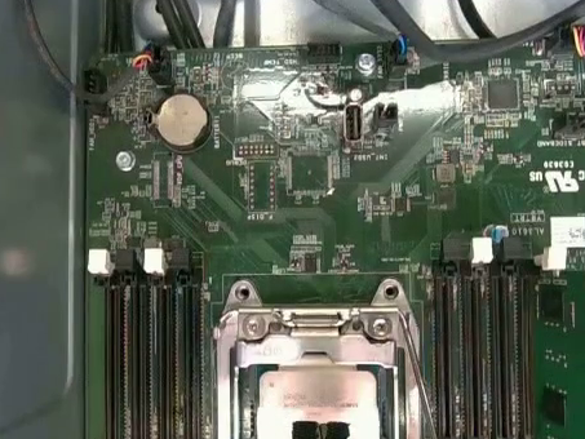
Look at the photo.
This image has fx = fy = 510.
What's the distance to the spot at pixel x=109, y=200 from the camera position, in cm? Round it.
20 centimeters

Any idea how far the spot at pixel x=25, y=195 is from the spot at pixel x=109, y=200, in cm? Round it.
4 centimeters

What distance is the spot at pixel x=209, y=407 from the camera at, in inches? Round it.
8 inches

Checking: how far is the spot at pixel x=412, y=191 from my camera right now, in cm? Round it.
19 centimeters

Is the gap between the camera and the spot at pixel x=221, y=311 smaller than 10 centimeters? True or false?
false

